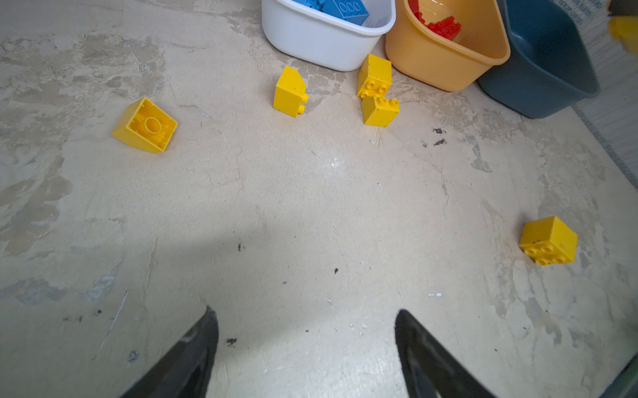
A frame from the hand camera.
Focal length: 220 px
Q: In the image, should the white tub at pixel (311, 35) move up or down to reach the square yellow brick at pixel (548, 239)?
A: Down
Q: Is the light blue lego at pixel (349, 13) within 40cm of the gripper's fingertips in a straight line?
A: Yes
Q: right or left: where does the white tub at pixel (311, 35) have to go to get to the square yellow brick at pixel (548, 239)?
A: Right
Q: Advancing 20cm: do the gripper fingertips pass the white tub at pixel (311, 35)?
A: No
